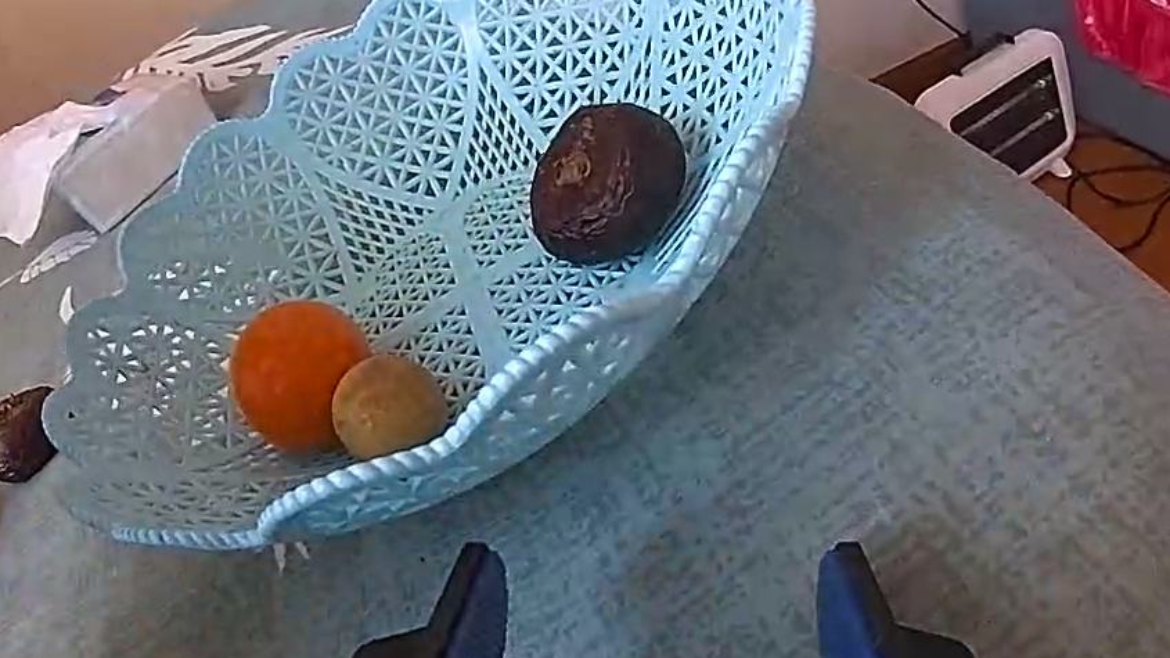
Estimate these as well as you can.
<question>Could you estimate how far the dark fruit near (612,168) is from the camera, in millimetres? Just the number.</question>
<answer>193</answer>
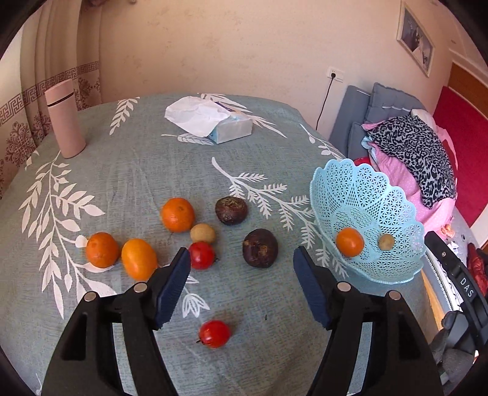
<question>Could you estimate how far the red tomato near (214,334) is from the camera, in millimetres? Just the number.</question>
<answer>125</answer>
